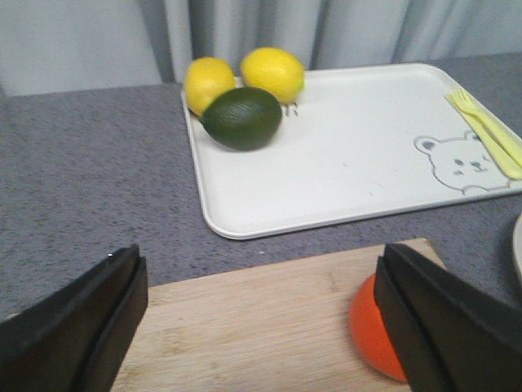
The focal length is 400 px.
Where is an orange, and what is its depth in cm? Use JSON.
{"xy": [371, 331], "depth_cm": 25.1}
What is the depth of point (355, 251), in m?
0.339
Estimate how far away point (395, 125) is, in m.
0.499
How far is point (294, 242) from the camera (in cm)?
36.1
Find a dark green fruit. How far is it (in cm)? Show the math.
Position in the image: (242, 118)
Edge pixels: (219, 143), (269, 93)
Apparent span = √((269 − 219)² + (143 − 93)²) = 71 px
Actual span ≈ 7.5 cm
Depth = focal length × actual span ÷ apparent span = 400 × 7.5 ÷ 71 = 42.3 cm
